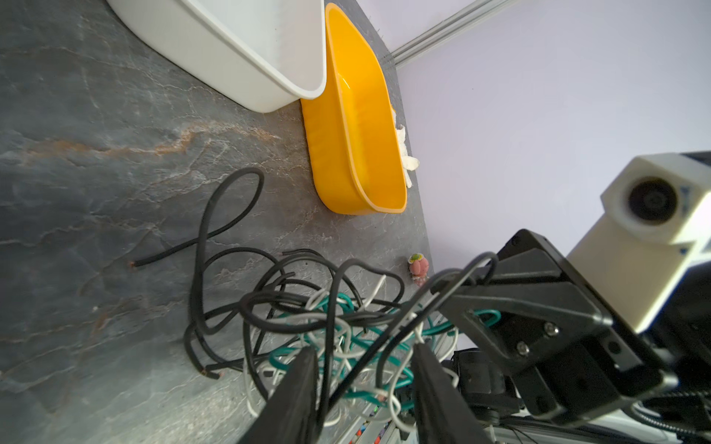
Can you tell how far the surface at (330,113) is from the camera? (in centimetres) 27.3 centimetres
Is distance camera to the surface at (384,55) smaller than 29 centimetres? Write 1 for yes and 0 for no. 0
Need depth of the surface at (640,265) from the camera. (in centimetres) 13.0 centimetres
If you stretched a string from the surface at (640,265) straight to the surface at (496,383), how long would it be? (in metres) 0.301 metres
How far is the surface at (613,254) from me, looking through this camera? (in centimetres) 14.2 centimetres
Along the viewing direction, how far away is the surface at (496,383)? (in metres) 0.353 metres
